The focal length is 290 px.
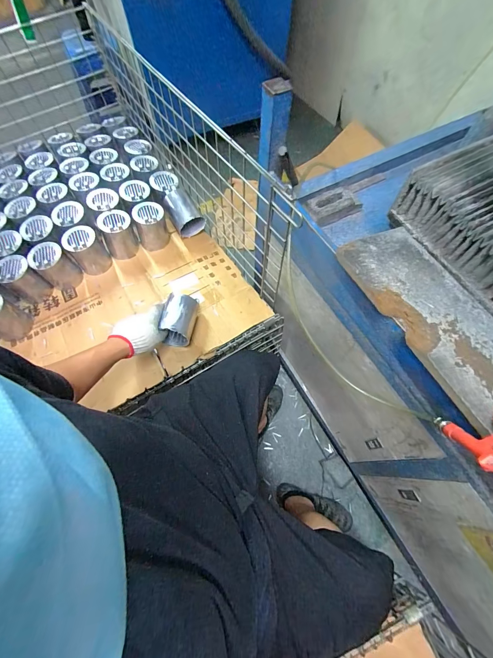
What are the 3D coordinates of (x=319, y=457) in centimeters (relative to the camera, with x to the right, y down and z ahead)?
(28.2, 49.8, 112.3)

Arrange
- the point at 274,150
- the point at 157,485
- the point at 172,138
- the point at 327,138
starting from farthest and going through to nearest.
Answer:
the point at 327,138 → the point at 172,138 → the point at 274,150 → the point at 157,485

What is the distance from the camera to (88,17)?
84.3 cm

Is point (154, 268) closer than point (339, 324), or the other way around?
point (339, 324)

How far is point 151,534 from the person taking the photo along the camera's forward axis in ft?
0.897

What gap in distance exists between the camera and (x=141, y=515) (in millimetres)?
277

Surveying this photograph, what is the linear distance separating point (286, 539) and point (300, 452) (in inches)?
25.13

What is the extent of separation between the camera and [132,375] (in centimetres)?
72.2

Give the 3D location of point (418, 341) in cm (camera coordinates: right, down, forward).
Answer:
(26.5, 1.9, 44.8)

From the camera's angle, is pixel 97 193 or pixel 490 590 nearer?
pixel 490 590

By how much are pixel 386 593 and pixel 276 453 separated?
61.6cm

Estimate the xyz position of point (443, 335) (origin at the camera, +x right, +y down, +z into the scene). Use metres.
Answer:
(0.310, 0.011, 0.455)

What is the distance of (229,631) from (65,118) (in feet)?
4.678

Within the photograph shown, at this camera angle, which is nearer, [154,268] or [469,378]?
[469,378]

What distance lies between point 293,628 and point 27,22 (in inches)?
60.28

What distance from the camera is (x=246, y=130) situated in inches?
72.14

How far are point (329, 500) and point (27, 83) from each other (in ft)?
5.560

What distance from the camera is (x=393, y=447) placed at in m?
0.687

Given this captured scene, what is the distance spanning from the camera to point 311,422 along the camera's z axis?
1.186 m

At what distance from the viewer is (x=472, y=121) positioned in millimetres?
806

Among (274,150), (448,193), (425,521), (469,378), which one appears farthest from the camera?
(425,521)

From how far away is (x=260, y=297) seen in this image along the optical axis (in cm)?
85.8

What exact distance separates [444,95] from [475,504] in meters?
1.678
